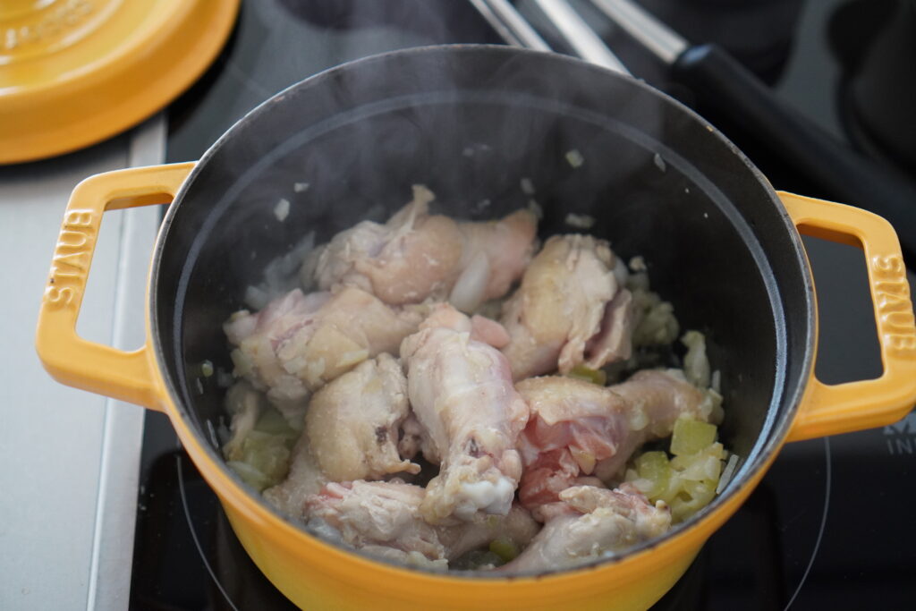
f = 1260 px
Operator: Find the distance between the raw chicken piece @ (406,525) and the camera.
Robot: about 0.433 m
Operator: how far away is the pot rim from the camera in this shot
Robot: about 0.374 m
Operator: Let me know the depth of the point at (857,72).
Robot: about 0.590 m
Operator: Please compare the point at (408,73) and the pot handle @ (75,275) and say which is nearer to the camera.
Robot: the pot handle @ (75,275)
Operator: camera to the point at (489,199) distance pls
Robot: about 0.550 m
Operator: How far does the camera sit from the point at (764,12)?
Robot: about 0.597 m
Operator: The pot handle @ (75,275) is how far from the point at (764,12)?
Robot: about 0.353 m
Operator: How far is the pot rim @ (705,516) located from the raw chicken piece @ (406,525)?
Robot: about 0.110 m
